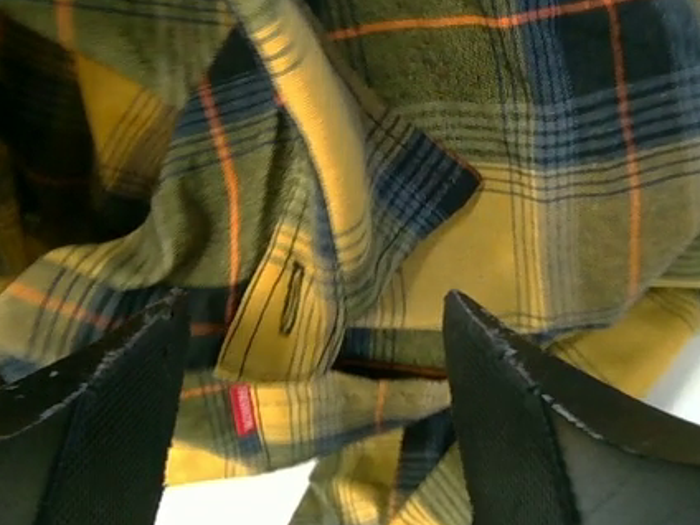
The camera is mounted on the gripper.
Operator: In the approach direction, what's the distance between the fingertips and the fabric seen at (482, 94)?
A: 27 millimetres B: 115 millimetres C: 44 millimetres D: 71 millimetres
Robot: C
Operator: Is the fabric seen at (482, 94) to the gripper's left or to its right?
A: left B: right
Robot: B
